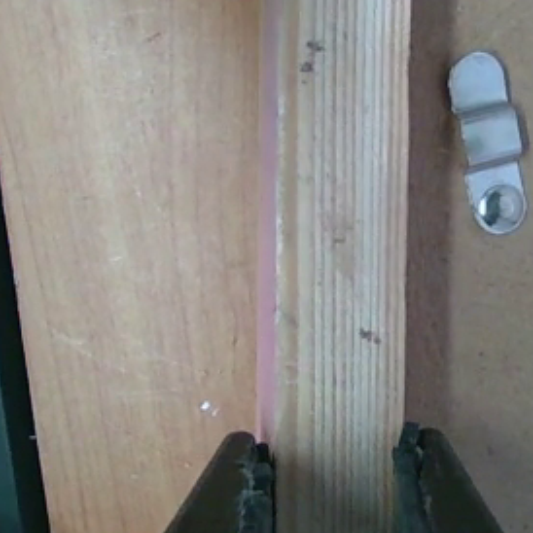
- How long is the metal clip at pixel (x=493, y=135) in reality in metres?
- I make the metal clip at pixel (x=493, y=135) about 0.04 m.
